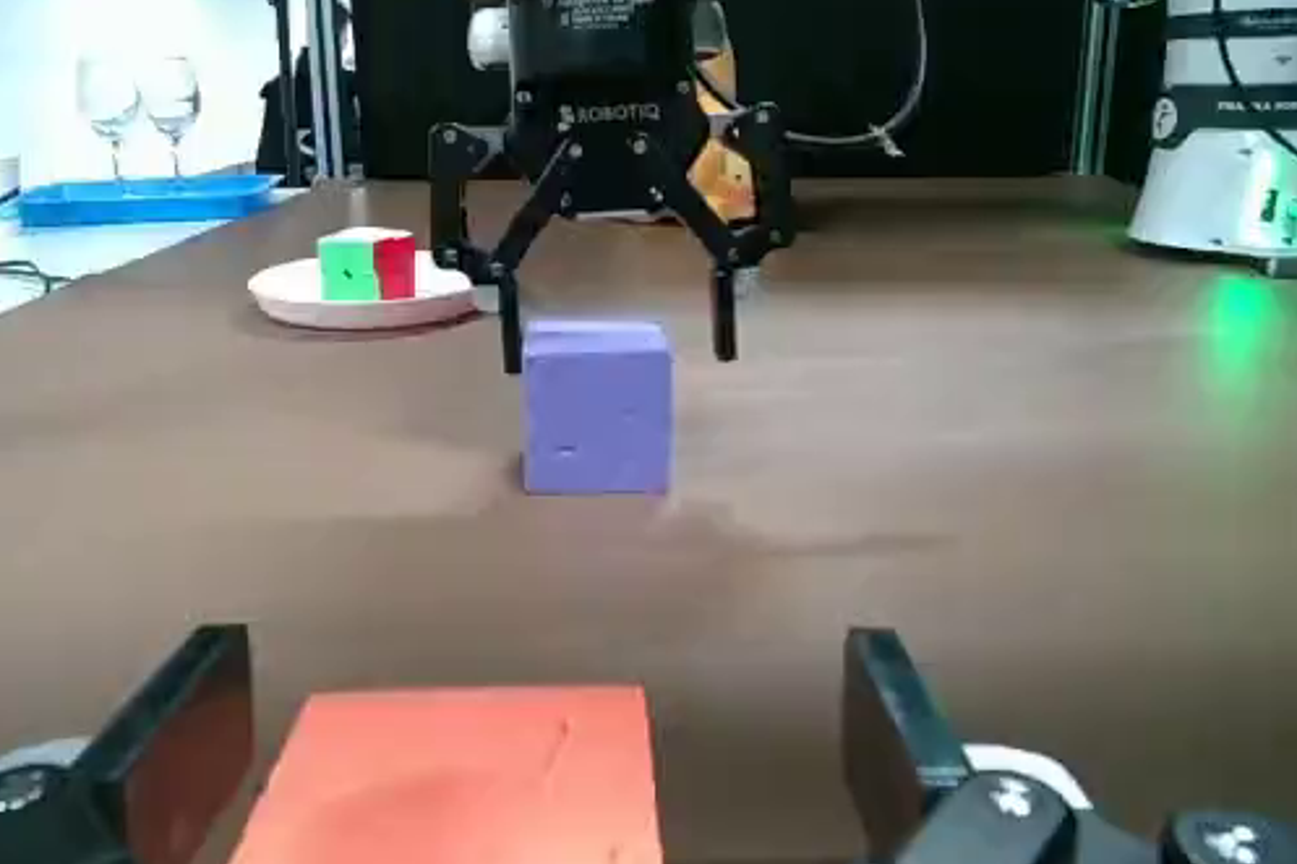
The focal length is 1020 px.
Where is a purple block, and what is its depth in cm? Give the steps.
Position in the image: (598, 411)
Edges: (597, 319), (597, 494)
Size in pixels = 494 - 319 = 175 px
Real size: about 7.2 cm
Distance from the camera = focal length * real size / size in pixels = 1020 * 7.2 / 175 = 42.0 cm
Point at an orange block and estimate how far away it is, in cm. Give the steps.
Position in the image: (450, 800)
Edges: (254, 806), (656, 806)
Size in pixels = 656 - 254 = 402 px
Real size: about 6.3 cm
Distance from the camera = focal length * real size / size in pixels = 1020 * 6.3 / 402 = 16.0 cm
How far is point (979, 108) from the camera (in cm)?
152.8
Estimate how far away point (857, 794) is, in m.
0.129
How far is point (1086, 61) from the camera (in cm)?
150.1
